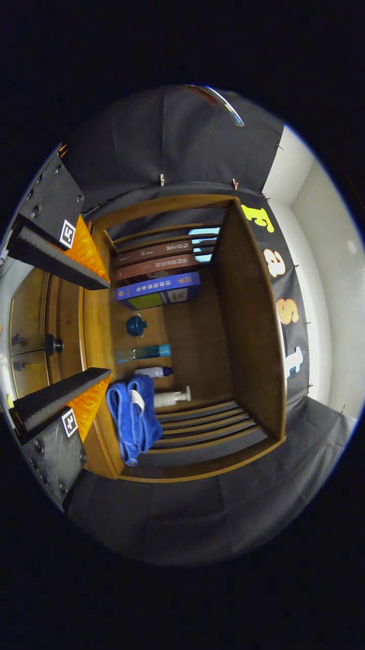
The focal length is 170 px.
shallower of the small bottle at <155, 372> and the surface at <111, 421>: surface at <111, 421>
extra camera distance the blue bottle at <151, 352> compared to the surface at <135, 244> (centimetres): 7.4
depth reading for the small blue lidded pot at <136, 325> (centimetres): 47.6
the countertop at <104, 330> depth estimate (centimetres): 32.9
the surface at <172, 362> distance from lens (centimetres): 57.9
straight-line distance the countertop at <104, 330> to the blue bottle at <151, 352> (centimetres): 20.0
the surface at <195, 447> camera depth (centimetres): 31.1
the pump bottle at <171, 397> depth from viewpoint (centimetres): 47.7
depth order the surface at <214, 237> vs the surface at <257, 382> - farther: surface at <214, 237>
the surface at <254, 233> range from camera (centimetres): 90.9
